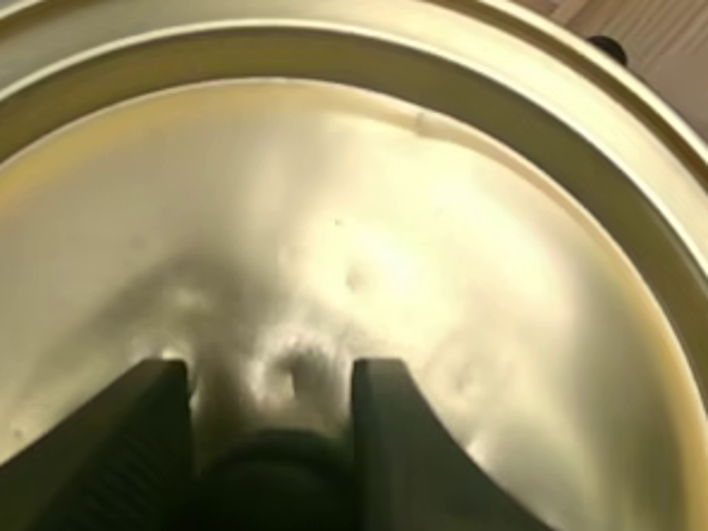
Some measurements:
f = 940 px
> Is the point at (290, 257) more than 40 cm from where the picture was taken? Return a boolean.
false
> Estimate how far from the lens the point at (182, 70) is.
15 cm, roughly.
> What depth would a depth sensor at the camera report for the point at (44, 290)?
The camera is 15 cm from the point at (44, 290).
